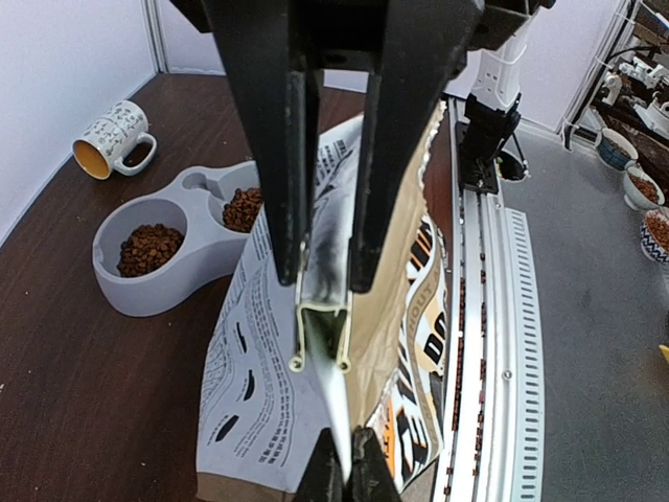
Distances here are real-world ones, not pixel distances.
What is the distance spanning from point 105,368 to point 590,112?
129.0 centimetres

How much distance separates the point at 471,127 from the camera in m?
0.529

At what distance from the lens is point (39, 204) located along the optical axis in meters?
0.450

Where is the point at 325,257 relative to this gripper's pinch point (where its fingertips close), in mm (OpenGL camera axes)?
(-6, 54, -7)

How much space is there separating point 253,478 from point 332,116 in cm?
62.4

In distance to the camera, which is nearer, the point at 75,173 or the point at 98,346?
the point at 98,346

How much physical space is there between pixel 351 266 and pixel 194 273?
33.8 cm

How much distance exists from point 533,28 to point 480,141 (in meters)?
0.311

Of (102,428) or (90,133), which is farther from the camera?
(90,133)

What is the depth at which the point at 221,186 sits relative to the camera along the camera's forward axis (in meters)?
0.440

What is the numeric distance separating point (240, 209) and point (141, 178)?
8.34 inches

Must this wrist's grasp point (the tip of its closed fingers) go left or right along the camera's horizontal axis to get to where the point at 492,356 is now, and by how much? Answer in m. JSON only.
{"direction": "right", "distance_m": 0.175}

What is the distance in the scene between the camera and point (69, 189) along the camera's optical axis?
1.552 feet

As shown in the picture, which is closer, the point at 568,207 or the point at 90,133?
the point at 90,133

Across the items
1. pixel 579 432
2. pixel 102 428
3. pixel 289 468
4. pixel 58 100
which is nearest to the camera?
pixel 289 468

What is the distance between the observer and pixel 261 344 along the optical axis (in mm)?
168

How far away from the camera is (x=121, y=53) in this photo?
0.591m

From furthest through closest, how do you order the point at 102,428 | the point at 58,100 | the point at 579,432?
1. the point at 58,100
2. the point at 579,432
3. the point at 102,428

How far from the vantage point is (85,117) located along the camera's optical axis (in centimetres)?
55.2

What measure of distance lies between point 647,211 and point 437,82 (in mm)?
715

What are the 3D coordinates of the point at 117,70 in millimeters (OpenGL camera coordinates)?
(-509, 431, -599)

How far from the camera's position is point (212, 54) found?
704mm

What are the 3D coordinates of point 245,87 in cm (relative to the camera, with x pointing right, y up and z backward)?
(-2.1, 3.7, -6.7)

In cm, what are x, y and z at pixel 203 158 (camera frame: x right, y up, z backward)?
(-23.0, 17.0, -52.9)

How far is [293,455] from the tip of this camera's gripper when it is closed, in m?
0.029

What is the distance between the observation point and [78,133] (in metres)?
0.550

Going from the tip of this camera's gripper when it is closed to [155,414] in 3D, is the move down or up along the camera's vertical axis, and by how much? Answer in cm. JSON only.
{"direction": "down", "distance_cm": 10.6}
